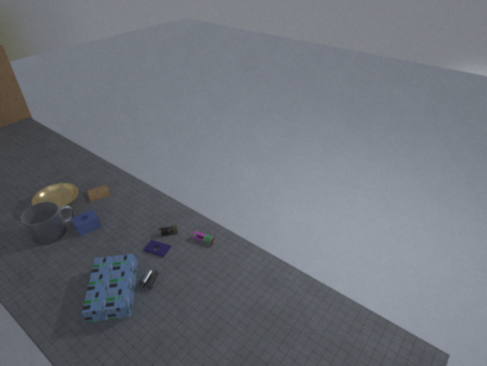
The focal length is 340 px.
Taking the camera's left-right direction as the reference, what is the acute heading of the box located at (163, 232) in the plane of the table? 14°
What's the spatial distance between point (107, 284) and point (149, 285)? 10 cm
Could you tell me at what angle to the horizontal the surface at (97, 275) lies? 0°
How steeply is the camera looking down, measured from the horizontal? 37°
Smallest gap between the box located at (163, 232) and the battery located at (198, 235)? 5 cm
